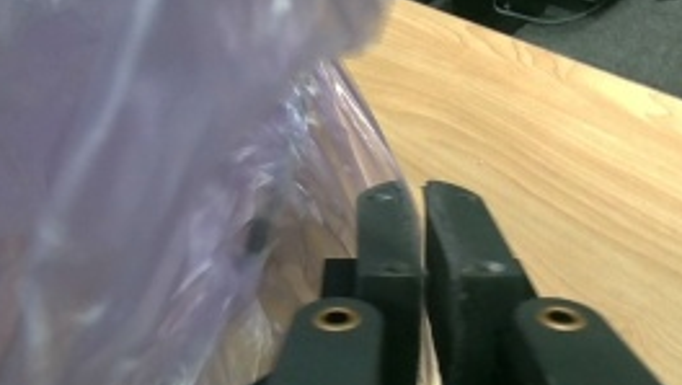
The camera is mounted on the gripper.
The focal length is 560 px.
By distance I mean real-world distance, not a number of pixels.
The Euclidean distance from pixel <437, 145> to pixel <396, 27> measures 19.2 cm.
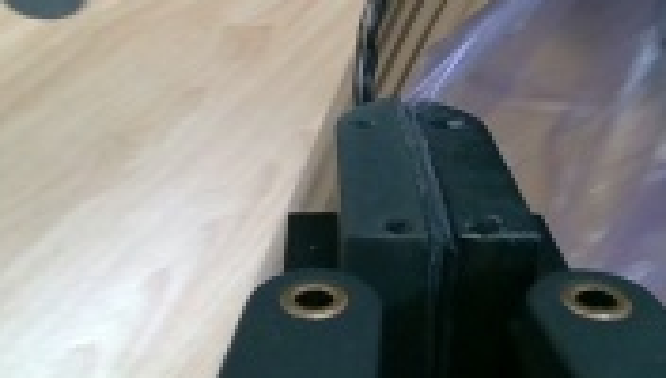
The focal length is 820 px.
The Euclidean distance from pixel <270, 368> to pixel <278, 85> measures 40.7 cm.
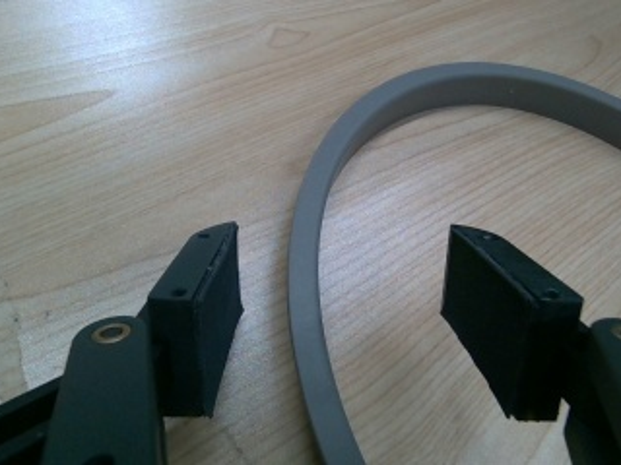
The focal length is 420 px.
The Euclidean distance from pixel <526, 49> to pixel <447, 136> measures 9.3 cm.
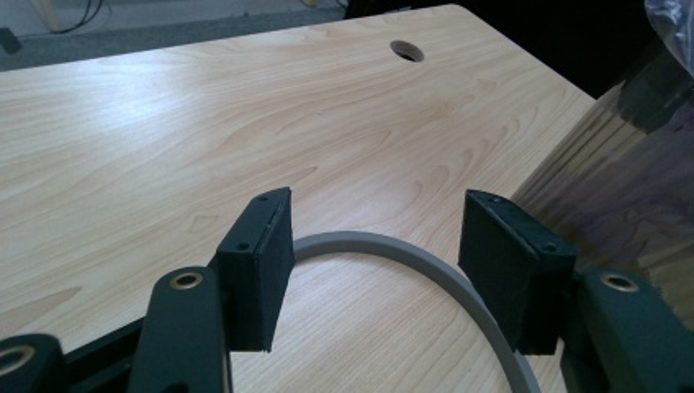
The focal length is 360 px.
The Euclidean distance from pixel <113, 166> to pixel <392, 59> measures 33.3 cm.
